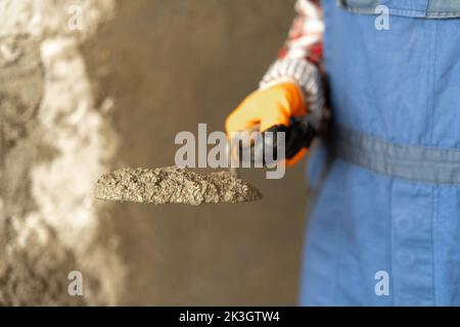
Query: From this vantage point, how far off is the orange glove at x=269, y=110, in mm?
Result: Its depth is about 1139 millimetres.
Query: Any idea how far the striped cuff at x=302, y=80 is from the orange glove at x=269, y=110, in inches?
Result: The distance is about 4.0 inches.
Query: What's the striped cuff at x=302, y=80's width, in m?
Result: About 0.093 metres.
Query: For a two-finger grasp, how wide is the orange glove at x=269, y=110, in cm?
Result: Just about 10.3 centimetres.
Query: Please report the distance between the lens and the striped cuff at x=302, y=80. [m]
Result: Roughly 1.215 metres.
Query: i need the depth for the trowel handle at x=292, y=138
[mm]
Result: 1160 millimetres from the camera.
